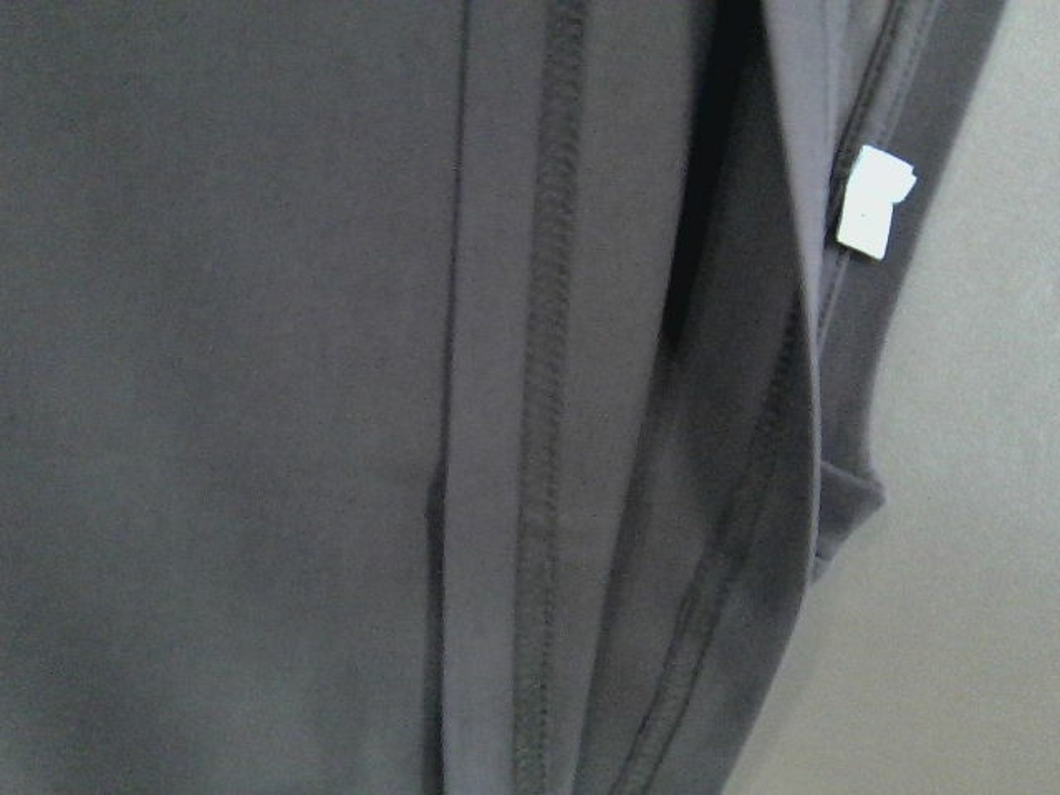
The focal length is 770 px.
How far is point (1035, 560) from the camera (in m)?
0.176
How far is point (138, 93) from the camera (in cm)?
12.4
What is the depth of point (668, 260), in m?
0.145
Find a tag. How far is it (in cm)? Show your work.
Pixel: (872, 202)
Opposite edges: (850, 251), (891, 154)
Apparent size = sqrt((891 - 850)^2 + (251 - 154)^2) = 105 px
Physical size ≈ 2.0 cm
Distance from the camera = focal length * physical size / apparent size = 770 * 2.0 / 105 = 14.7 cm
